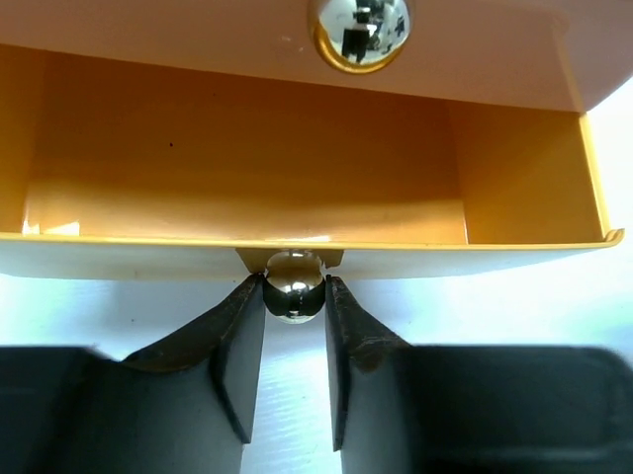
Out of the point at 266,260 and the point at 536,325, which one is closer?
the point at 266,260

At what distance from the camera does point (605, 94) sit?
13.0 cm

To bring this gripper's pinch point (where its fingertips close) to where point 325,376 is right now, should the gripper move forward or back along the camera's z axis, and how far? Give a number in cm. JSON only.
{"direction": "forward", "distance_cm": 12.5}

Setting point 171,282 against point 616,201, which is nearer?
point 171,282

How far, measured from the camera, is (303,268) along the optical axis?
133 mm

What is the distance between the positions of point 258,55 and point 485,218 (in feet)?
0.510

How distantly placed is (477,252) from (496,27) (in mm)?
73

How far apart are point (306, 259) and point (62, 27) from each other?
0.296ft

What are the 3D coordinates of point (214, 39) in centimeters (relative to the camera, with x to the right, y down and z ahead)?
(-2.2, -4.8, 9.1)

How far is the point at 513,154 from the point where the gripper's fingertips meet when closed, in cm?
12.3

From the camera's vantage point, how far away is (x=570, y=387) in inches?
1.25

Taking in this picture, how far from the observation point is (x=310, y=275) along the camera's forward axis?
0.133 m

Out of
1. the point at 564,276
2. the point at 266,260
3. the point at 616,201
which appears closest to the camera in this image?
the point at 266,260

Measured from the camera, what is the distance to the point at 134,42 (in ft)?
0.299

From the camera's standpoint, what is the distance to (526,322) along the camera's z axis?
32.6 centimetres

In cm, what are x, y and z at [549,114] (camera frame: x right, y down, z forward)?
(10.0, -5.3, 16.0)

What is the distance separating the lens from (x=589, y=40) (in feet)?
0.342

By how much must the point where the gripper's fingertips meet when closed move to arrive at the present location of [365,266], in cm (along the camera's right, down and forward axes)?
(2.8, -0.6, 1.0)

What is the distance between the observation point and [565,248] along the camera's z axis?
0.133 metres

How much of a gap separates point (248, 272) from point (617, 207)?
15.68 inches

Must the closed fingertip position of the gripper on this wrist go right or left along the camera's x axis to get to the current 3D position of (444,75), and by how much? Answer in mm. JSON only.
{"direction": "right", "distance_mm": 45}

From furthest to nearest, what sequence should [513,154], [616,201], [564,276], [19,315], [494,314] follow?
[616,201]
[564,276]
[494,314]
[19,315]
[513,154]

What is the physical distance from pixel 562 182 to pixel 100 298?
0.261 metres

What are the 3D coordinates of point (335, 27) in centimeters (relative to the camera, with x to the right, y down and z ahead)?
(0.5, -4.4, 7.9)

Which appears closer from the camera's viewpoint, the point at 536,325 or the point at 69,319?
the point at 69,319

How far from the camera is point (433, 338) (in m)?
0.301

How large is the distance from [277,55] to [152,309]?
0.205 m
